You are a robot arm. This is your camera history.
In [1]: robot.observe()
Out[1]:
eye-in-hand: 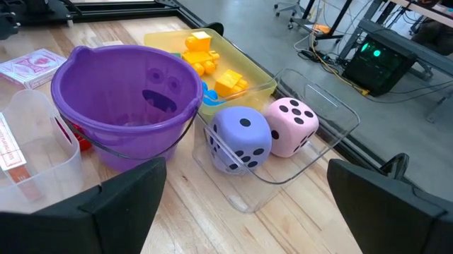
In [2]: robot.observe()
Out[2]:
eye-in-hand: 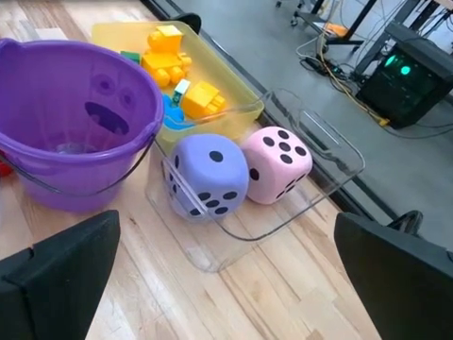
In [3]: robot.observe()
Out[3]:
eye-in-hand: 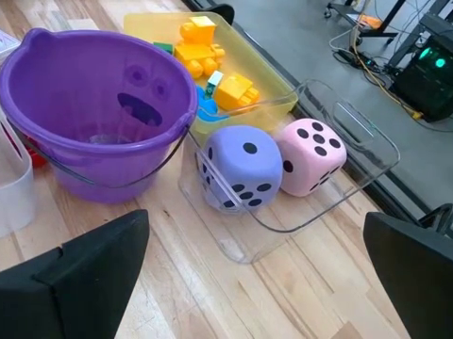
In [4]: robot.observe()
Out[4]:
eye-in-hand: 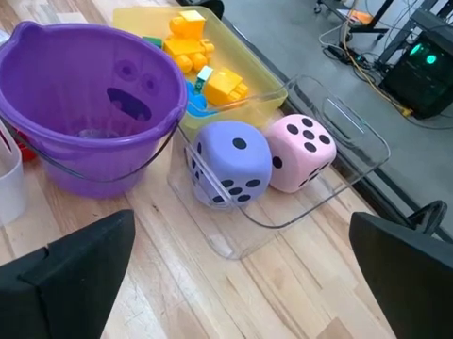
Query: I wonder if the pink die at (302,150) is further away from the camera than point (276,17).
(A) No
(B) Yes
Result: (A) No
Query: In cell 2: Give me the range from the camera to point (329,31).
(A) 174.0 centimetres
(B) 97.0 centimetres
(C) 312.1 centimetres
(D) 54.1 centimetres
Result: (C) 312.1 centimetres
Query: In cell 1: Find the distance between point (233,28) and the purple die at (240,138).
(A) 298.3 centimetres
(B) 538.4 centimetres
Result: (A) 298.3 centimetres
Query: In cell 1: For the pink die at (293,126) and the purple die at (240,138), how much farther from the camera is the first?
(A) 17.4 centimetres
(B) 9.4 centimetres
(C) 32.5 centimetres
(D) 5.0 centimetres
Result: (D) 5.0 centimetres
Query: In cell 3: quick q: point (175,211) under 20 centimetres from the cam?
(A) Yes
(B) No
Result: (B) No
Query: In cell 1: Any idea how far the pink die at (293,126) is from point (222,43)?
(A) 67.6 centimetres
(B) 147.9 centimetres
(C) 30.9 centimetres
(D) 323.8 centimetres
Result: (C) 30.9 centimetres
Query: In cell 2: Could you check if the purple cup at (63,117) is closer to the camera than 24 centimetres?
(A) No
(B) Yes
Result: (A) No
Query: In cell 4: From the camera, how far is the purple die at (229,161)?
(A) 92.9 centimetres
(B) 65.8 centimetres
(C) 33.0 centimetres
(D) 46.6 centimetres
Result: (C) 33.0 centimetres
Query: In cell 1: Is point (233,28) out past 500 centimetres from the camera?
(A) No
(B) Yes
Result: (A) No
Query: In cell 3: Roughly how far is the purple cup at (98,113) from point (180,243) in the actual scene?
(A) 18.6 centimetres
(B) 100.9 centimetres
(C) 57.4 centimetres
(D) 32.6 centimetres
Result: (A) 18.6 centimetres
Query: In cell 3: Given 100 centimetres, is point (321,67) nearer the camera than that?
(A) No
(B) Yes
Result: (A) No
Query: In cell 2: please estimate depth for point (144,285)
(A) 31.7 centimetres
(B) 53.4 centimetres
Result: (A) 31.7 centimetres
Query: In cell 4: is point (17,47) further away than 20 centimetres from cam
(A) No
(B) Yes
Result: (B) Yes
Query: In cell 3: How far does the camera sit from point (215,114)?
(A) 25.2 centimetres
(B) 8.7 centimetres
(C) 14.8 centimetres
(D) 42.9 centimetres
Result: (D) 42.9 centimetres
